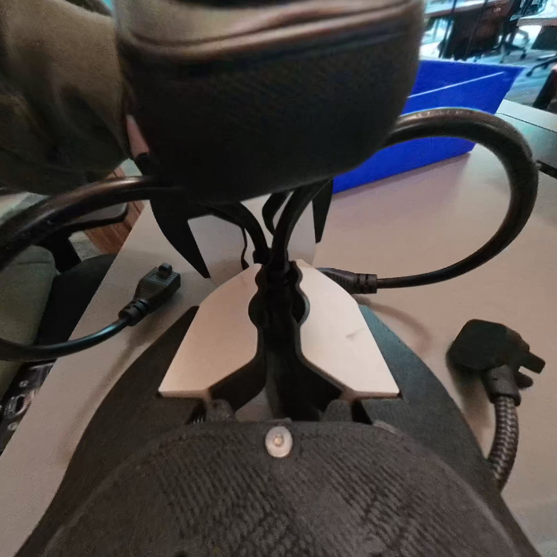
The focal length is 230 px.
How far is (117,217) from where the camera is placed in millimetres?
415

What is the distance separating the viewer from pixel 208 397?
6.2cm

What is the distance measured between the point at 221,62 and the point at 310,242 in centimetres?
12.7

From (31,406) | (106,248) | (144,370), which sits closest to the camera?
(144,370)

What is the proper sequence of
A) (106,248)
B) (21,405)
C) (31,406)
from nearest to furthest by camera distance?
(31,406) < (21,405) < (106,248)

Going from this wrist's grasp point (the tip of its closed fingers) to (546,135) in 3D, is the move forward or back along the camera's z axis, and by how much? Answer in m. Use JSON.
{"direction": "forward", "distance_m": 0.239}

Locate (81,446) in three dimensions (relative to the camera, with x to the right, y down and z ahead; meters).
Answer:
(-0.044, 0.038, 0.053)

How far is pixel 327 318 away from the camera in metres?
0.088

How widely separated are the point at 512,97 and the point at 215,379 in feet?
13.609

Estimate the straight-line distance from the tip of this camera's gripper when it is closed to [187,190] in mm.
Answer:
103

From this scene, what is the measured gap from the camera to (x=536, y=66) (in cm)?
291.8

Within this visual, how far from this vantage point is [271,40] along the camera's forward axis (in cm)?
3.0

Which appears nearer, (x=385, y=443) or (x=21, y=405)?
(x=385, y=443)

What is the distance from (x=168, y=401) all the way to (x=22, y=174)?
0.657 ft

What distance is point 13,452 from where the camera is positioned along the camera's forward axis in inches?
6.48

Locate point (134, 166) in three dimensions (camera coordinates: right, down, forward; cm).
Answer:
(-36.2, -28.2, 58.6)

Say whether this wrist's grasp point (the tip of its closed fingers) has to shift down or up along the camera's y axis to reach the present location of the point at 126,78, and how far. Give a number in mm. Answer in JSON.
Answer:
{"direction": "up", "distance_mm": 21}

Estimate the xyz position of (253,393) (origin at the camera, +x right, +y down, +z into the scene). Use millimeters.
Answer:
(-8, 38, 77)

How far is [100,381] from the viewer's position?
19.3cm

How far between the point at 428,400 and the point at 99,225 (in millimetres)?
515

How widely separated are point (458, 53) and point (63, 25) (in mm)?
3954

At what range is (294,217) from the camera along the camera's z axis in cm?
10.4

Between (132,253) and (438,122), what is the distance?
1.096ft

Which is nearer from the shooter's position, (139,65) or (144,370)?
(139,65)

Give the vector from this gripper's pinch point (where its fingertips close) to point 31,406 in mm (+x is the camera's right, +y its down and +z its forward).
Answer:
(-196, 109, 40)

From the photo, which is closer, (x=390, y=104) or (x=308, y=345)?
(x=390, y=104)

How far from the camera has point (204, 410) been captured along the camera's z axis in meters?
0.063
